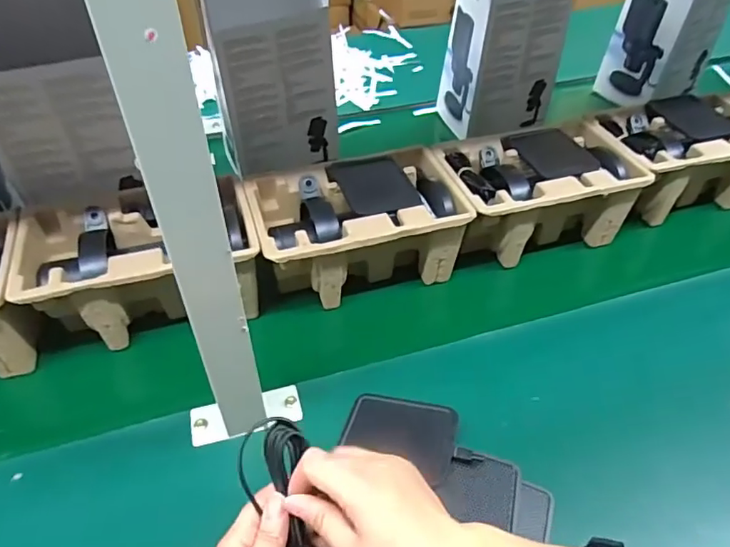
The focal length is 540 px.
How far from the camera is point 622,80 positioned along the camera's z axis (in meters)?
0.954

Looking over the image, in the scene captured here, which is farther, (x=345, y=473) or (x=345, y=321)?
(x=345, y=321)

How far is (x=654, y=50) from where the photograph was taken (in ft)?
2.910

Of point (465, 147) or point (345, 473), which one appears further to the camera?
point (465, 147)

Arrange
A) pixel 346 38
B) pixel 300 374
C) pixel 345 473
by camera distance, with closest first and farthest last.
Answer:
pixel 345 473
pixel 300 374
pixel 346 38

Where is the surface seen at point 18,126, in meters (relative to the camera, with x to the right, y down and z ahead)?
(-0.358, -0.152, 0.555)

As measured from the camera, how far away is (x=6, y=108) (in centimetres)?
54.6

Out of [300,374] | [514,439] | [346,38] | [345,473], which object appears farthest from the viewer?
[346,38]

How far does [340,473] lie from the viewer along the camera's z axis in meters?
0.325

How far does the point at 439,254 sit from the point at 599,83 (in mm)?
616

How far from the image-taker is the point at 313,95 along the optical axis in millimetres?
704

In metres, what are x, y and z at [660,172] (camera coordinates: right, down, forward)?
(0.358, -0.122, 0.650)

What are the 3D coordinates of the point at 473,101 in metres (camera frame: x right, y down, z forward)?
(0.165, -0.261, 0.815)

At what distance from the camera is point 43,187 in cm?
58.2

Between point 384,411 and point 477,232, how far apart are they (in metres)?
0.242

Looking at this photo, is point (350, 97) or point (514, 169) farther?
point (350, 97)

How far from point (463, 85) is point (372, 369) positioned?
0.500 meters

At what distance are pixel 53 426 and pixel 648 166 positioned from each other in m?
0.720

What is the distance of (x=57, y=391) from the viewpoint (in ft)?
1.791

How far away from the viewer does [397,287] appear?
645 millimetres

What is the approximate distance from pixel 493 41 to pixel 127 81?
61.7 centimetres

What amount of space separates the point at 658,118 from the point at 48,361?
2.644 feet

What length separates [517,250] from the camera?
25.24 inches
